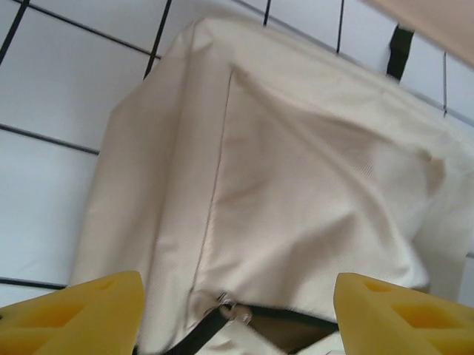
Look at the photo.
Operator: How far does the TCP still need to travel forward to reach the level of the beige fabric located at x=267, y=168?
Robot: Approximately 10.7 cm.
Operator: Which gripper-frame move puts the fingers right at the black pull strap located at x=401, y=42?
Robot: 22.5 cm right; 6.4 cm up; 37.5 cm forward.
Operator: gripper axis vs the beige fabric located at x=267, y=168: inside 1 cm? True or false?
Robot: False.
